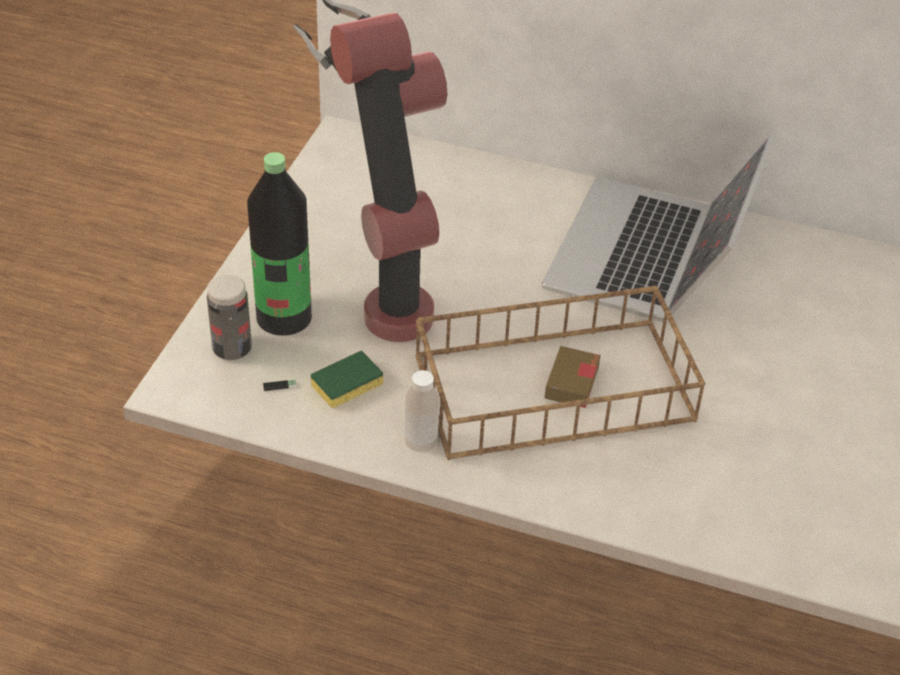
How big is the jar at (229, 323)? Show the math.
Actual span ≈ 13.4 cm
Edge pixels: (225, 274), (232, 359)
Span in pixels = sqrt((232 - 225)^2 + (359 - 274)^2) = 85 px
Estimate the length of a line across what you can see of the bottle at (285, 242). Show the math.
Actual span ≈ 8.6 cm
Edge pixels: (251, 246), (308, 241)
Span in pixels = sqrt((308 - 251)^2 + (246 - 241)^2) = 57 px
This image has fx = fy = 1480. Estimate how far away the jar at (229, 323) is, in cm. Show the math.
Depth = focal length * actual span / span in pixels = 1480 * 13.4 / 85 = 233.3 cm
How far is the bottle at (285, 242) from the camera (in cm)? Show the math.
Depth = focal length * actual span / span in pixels = 1480 * 8.6 / 57 = 223.3 cm
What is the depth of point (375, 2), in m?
2.54
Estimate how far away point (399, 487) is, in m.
2.10
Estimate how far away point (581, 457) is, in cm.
214.6
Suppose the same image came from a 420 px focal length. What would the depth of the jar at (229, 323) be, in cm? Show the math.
Depth = focal length * actual span / span in pixels = 420 * 13.4 / 85 = 66.2 cm
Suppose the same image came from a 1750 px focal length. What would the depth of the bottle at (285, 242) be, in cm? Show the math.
Depth = focal length * actual span / span in pixels = 1750 * 8.6 / 57 = 264.0 cm
